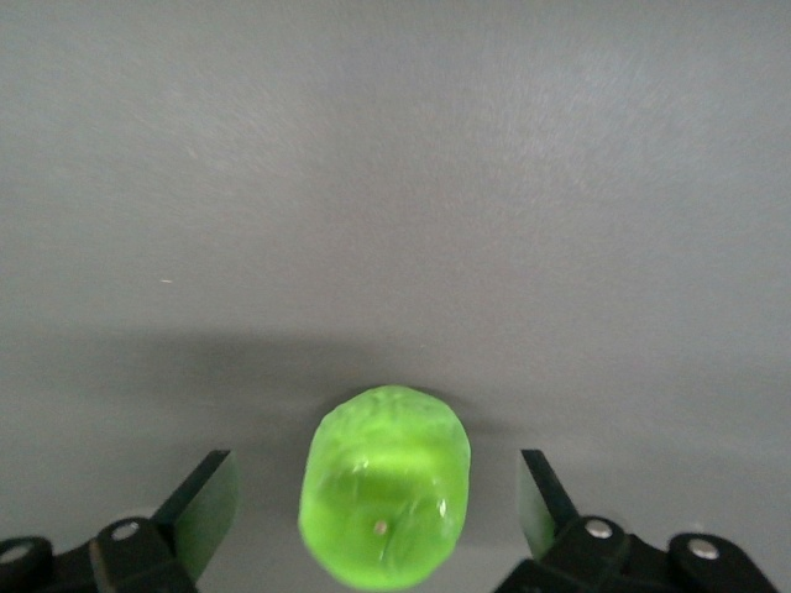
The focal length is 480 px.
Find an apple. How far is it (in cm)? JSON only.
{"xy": [386, 500], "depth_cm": 15.9}
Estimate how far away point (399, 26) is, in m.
0.22
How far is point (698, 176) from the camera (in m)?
0.22
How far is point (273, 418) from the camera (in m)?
0.24
